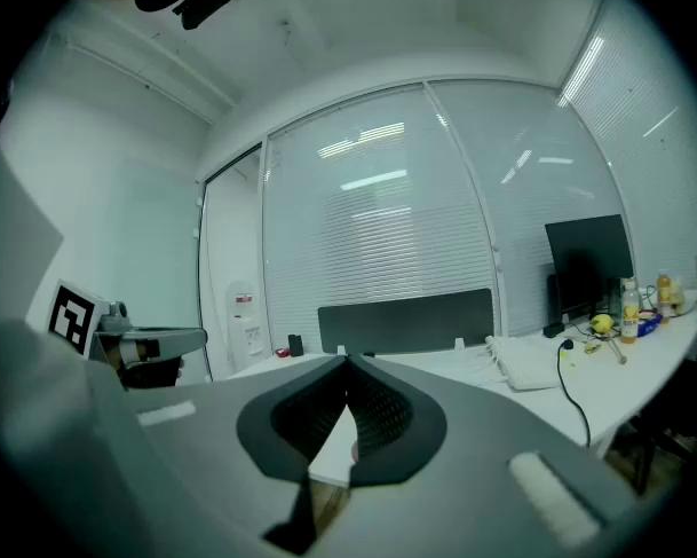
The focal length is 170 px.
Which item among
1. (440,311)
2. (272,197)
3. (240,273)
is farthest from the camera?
(240,273)

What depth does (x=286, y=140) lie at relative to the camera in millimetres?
1009

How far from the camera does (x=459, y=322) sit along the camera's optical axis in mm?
633

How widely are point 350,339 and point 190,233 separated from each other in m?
1.712

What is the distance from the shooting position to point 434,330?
0.667 meters

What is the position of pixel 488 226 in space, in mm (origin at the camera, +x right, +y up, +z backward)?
(618, 228, -620)

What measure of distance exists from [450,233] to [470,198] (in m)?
0.202

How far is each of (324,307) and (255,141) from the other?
1453 millimetres

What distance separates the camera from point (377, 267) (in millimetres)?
782

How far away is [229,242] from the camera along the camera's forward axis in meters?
1.965

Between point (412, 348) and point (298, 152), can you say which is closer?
point (412, 348)

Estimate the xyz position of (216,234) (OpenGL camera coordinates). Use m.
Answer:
(-1.622, 0.536, -1.792)

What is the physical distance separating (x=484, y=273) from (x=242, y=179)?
2943mm

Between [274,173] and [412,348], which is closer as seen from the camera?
[412,348]

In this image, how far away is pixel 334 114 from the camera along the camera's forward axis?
889 mm

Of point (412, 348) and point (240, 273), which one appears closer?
point (412, 348)

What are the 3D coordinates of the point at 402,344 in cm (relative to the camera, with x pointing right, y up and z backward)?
(23.3, -28.5, -71.1)

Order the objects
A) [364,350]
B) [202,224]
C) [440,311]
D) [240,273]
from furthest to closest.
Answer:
1. [240,273]
2. [202,224]
3. [364,350]
4. [440,311]

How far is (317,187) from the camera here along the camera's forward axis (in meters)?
0.900

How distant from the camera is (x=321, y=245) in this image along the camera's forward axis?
879mm

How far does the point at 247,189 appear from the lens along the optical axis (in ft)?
6.868

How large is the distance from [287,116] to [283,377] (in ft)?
5.500

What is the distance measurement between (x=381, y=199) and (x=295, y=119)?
38.44 inches
